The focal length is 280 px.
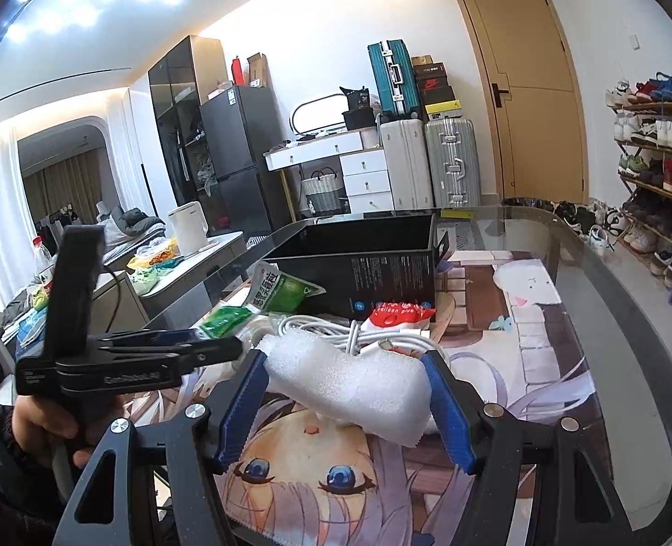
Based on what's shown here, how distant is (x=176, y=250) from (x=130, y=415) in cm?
120.0

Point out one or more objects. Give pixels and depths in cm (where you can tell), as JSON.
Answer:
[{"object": "shoe rack", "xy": [651, 151]}, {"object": "white kettle", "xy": [189, 232], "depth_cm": 113.4}, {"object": "anime-print mat", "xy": [527, 334], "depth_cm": 20.5}]

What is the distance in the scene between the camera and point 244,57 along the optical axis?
2.184m

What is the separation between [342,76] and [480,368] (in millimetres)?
2616

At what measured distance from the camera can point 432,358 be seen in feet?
0.336

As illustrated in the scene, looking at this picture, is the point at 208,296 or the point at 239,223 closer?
the point at 208,296

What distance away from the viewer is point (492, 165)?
2.010 metres

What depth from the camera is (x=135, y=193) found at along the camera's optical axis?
2795mm

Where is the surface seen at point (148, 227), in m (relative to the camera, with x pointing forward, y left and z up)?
(1.726, 1.392, 0.348)

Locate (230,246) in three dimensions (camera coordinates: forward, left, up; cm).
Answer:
(119.5, 47.2, 12.2)

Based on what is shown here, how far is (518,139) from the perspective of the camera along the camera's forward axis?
1804 mm

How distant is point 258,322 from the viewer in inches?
8.44

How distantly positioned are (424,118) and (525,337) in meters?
1.988

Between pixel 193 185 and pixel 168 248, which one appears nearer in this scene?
pixel 168 248

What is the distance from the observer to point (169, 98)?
223.2cm

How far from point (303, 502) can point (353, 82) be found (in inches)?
104.90

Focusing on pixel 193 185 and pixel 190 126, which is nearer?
pixel 190 126

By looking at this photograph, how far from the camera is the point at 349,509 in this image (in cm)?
11.5
